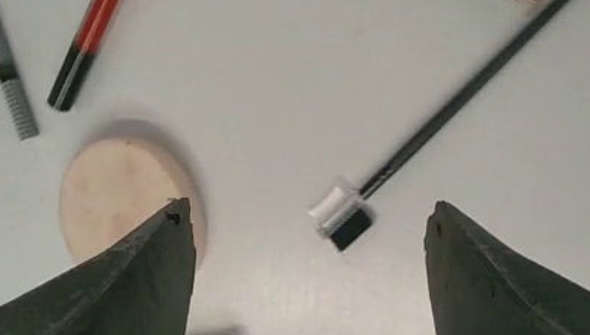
### From where the camera stands, is pixel (x=276, y=65) or pixel (x=90, y=261) closer?
Pixel (x=90, y=261).

### Looking at this photo, what's the depth of pixel (x=198, y=53)? Give it in m.
0.31 m.

### Please give distance of pixel (x=42, y=109) from pixel (x=90, y=261). Give it in m.
0.28 m.

### i need the depth for pixel (x=359, y=233)
Give it in m.
0.29 m.

### Which would the camera see as farther away: pixel (x=453, y=294) or pixel (x=512, y=95)?
Pixel (x=512, y=95).

